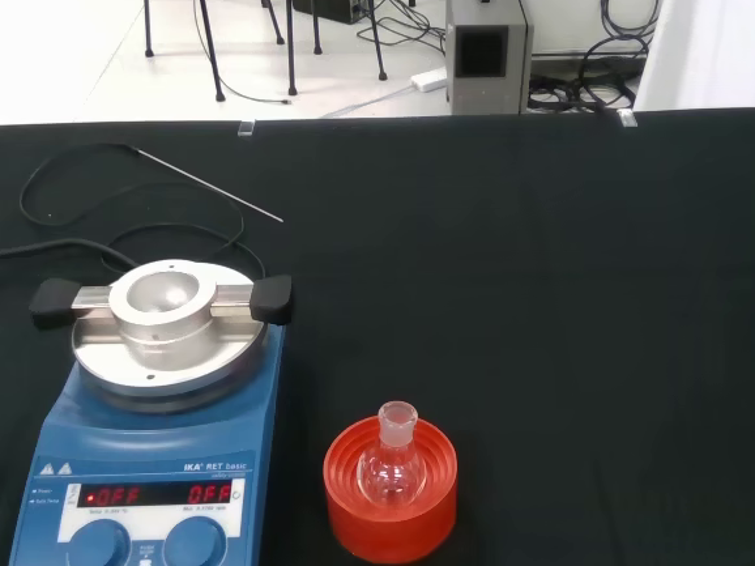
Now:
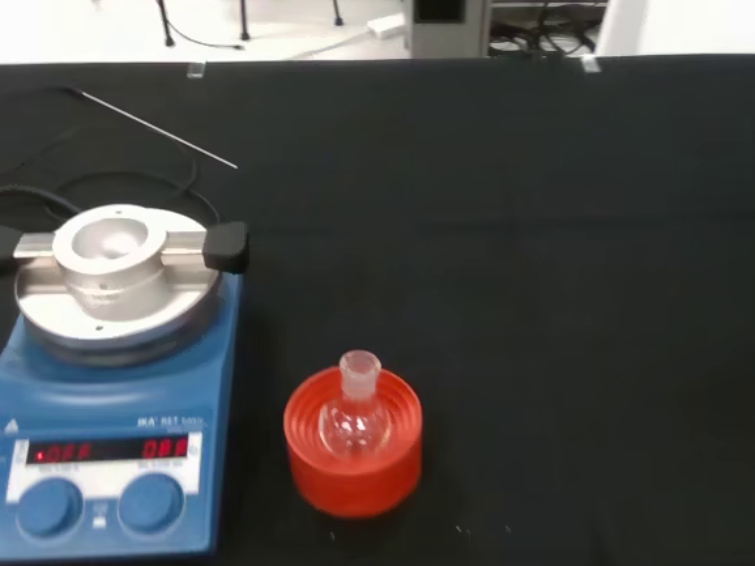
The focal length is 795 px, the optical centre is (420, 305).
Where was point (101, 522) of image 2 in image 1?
[147, 563]
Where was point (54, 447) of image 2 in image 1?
[104, 490]
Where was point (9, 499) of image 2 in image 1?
[60, 540]
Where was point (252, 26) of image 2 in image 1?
[299, 82]
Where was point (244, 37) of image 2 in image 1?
[292, 92]
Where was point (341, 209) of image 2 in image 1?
[381, 261]
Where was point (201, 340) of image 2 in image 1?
[246, 388]
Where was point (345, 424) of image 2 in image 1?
[382, 472]
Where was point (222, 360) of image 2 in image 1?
[266, 407]
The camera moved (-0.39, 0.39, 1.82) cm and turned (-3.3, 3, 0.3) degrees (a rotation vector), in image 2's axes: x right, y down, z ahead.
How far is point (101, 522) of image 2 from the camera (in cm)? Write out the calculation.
Match in image 1: (147, 563)
Lens distortion: small
Corrected for the turn = (147, 563) rotated by (3.3, -3, -0.3) degrees = (106, 519)
Disparity in x = 106 − 101 = 5 px, too small to triangulate
Depth by eye ≈ 50.0 cm
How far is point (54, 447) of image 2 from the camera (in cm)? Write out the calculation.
Match in image 1: (104, 490)
Lens distortion: small
Corrected for the turn = (104, 490) rotated by (3.3, -3, -0.3) degrees = (60, 448)
Disparity in x = 60 − 54 = 6 px, too small to triangulate
Depth by eye ≈ 52.2 cm
